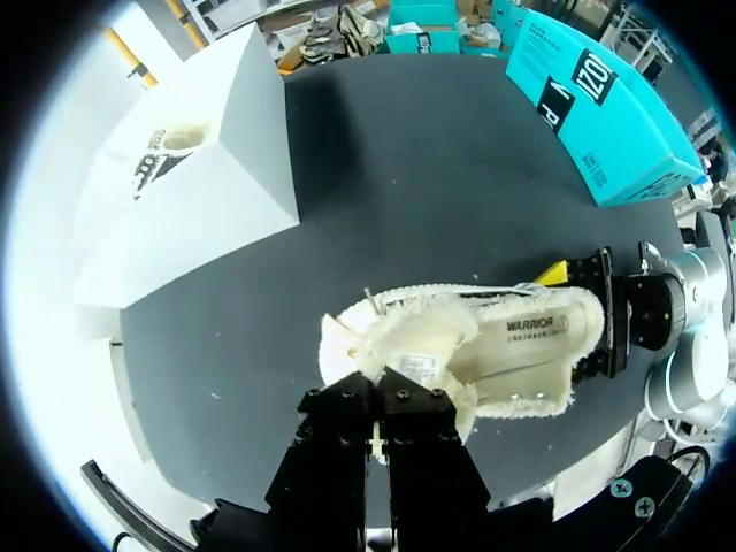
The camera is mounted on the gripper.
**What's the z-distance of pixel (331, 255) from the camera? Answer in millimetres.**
Close to 234 mm.

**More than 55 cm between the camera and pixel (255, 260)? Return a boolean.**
False

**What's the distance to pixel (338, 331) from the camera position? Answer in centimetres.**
16.9 cm.

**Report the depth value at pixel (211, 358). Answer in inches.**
About 9.0 in.

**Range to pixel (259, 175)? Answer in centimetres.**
15.2 cm or so.

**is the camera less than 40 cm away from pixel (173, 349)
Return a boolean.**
True

